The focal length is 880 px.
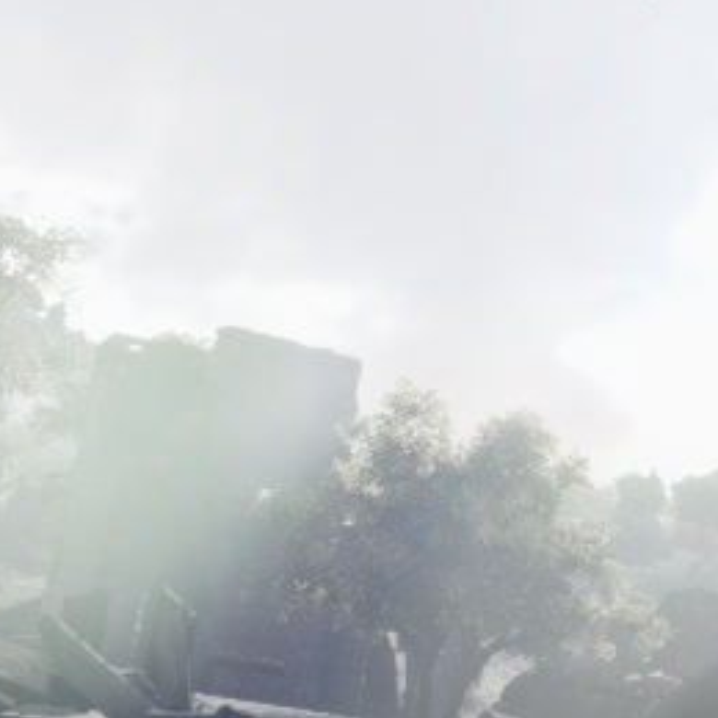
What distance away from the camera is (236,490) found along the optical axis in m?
22.8

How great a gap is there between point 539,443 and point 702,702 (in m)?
9.39

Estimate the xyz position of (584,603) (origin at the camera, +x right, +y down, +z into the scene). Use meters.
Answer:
(4.75, 5.15, 18.06)

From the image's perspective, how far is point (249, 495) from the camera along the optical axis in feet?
75.4

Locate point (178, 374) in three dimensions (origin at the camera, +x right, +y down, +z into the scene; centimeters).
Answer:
(-505, 52, 2559)

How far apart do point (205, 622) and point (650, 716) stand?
49.7ft

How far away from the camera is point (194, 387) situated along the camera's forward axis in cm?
2291

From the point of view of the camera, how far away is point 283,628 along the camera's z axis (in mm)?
22768

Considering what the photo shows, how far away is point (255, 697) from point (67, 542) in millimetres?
6874

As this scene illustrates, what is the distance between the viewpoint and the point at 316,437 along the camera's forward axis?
2415 cm

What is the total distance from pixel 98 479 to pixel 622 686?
14524 millimetres

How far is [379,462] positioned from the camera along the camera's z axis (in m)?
18.1

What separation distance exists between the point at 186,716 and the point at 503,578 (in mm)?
11967

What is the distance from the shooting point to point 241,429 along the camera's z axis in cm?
2319

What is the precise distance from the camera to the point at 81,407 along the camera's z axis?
2959cm

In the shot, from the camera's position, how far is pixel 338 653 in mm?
24552

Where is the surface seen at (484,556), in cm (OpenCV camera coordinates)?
(250, 389, 1699)

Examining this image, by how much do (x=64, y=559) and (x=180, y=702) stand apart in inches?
785
